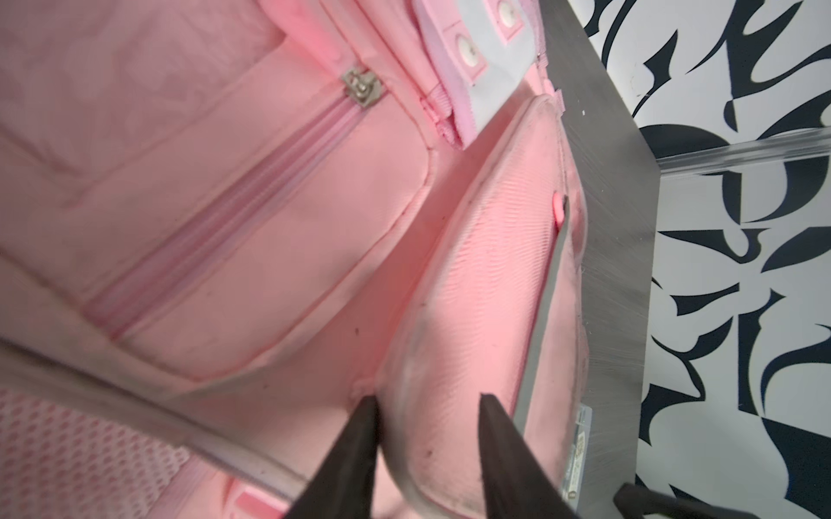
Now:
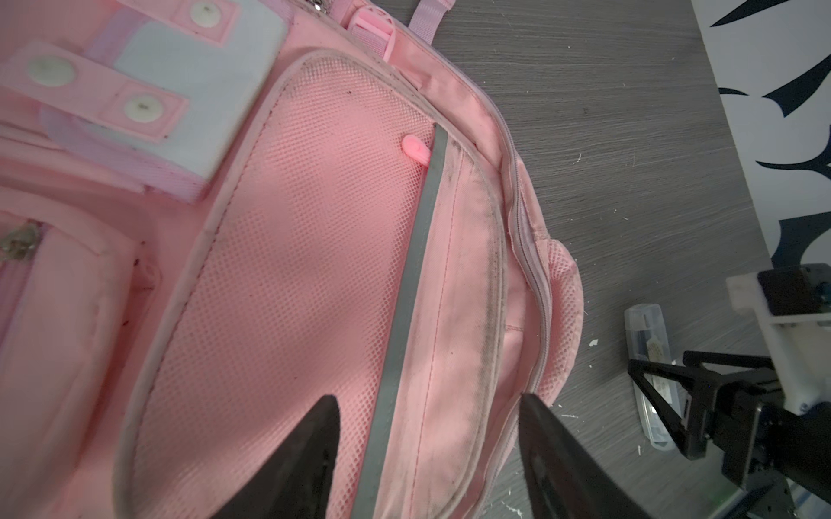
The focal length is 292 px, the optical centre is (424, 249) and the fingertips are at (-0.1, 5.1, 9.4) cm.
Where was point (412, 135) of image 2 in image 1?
[558, 195]
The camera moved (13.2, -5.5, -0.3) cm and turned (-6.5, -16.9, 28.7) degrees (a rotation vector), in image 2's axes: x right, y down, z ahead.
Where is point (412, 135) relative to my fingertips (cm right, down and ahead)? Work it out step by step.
Same point in image 1: (558, 195)
Lens distortion: small
Without the rotation = (558, 195) rotated by (6.5, 16.9, -28.7) degrees = (621, 50)
Shift in x = 621 - 412 = 209 px
Pixels from centre = 621 - 424 = 197 px
Depth = (focal length * move right - pixels from centre * move ahead) / shift = (292 * 13.2 - 197 * (-0.3)) / 209 = (3854.4 - (-59.1)) / 209 = 3913.5 / 209 = 18.7 cm
Right of the camera ~ -0.8 cm
Down from the camera ~ -6.9 cm
From the fingertips = (right, down, depth) - fingertips = (-0.8, -6.9, 18.7) - (-0.1, 5.1, 9.4) = (-0.7, -12.0, 9.3) cm
Would the fingertips close on that exact spot? no
